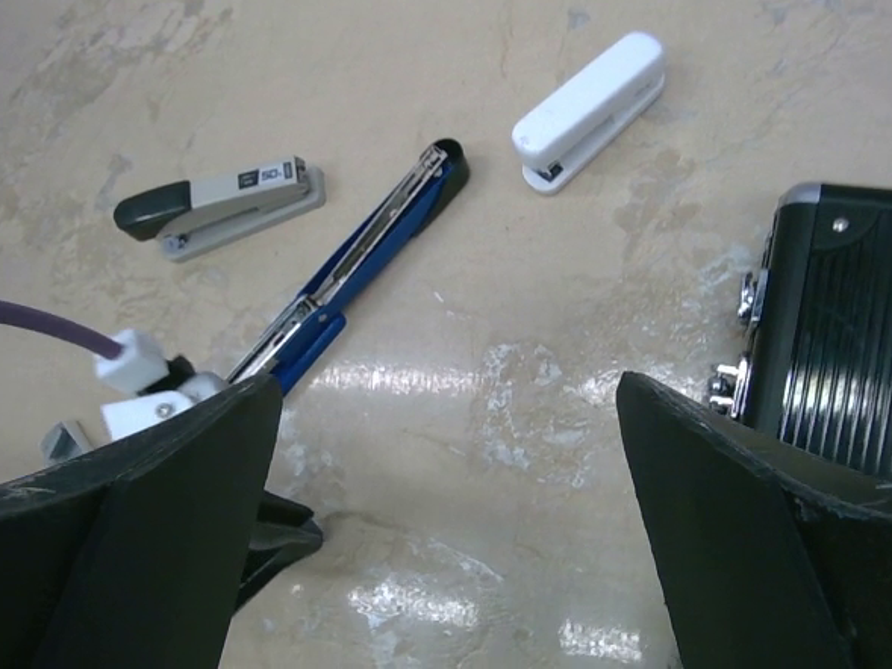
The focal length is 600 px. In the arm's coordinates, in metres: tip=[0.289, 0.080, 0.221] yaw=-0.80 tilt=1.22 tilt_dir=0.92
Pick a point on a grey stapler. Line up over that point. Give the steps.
Grey stapler: pixel (199, 215)
Where the gripper would land: (588, 455)
Gap right in the picture ~ -0.261 m
Gap up in the picture ~ 0.175 m
Picture right, in the arm's axes = (cos(yaw), sin(yaw)) = (cos(-0.80), sin(-0.80)) = (0.697, -0.717)
Picture up, in the arm's axes = (-sin(yaw), cos(yaw)) = (0.717, 0.697)
Move = gap right * picture right + gap up * picture up = -0.261 * (0.697, -0.717) + 0.175 * (0.717, 0.697) = (-0.056, 0.309) m
Goal = tip + move = (0.289, 0.080) + (-0.056, 0.309) = (0.233, 0.389) m
Distance to move = sqrt((-0.056)**2 + 0.309**2) = 0.314 m
Lined up to begin with (within 0.02 m)? 0.314 >= 0.02, so no
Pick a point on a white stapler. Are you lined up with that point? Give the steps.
White stapler: pixel (562, 135)
Where the gripper would land: (588, 455)
Gap right in the picture ~ 0.007 m (measured parallel to the ground, though from here the point appears left of the landing spot)
Gap up in the picture ~ 0.173 m
Picture right, in the arm's axes = (cos(yaw), sin(yaw)) = (cos(-0.80), sin(-0.80)) = (0.697, -0.717)
Picture up, in the arm's axes = (-sin(yaw), cos(yaw)) = (0.717, 0.697)
Move = gap right * picture right + gap up * picture up = 0.007 * (0.697, -0.717) + 0.173 * (0.717, 0.697) = (0.129, 0.116) m
Goal = tip + move = (0.289, 0.080) + (0.129, 0.116) = (0.418, 0.196) m
Distance to move = sqrt(0.129**2 + 0.116**2) = 0.173 m
Lined up (within 0.02 m)? 0.173 >= 0.02, so no
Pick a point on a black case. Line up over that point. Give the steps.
Black case: pixel (827, 380)
Where the gripper would land: (588, 455)
Gap right in the picture ~ 0.112 m
Gap up in the picture ~ 0.022 m
Picture right, in the arm's axes = (cos(yaw), sin(yaw)) = (cos(-0.80), sin(-0.80)) = (0.697, -0.717)
Picture up, in the arm's axes = (-sin(yaw), cos(yaw)) = (0.717, 0.697)
Move = gap right * picture right + gap up * picture up = 0.112 * (0.697, -0.717) + 0.022 * (0.717, 0.697) = (0.094, -0.065) m
Goal = tip + move = (0.289, 0.080) + (0.094, -0.065) = (0.383, 0.015) m
Distance to move = sqrt(0.094**2 + (-0.065)**2) = 0.114 m
Lined up to begin with (within 0.02 m)? 0.114 >= 0.02, so no
